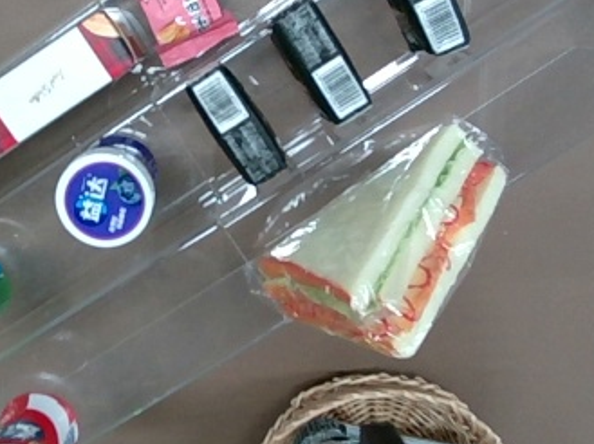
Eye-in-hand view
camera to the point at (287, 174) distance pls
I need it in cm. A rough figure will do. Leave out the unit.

56

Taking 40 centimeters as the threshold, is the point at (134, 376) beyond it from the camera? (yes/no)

yes

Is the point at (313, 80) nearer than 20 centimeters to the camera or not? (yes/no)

no

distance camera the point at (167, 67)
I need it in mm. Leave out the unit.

483

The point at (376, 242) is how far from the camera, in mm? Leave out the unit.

338

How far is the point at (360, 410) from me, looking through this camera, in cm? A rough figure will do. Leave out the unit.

57

